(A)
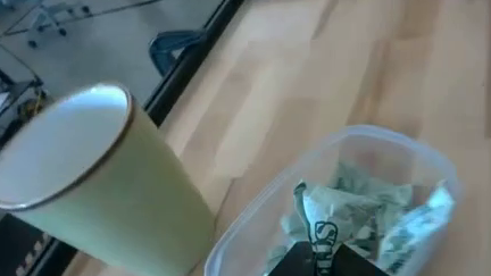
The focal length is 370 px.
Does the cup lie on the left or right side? Left.
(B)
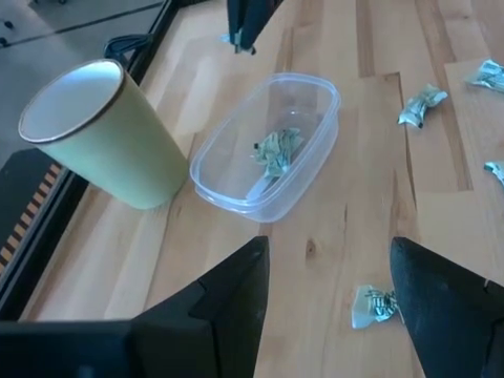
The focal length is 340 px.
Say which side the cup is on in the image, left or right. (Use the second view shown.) Left.
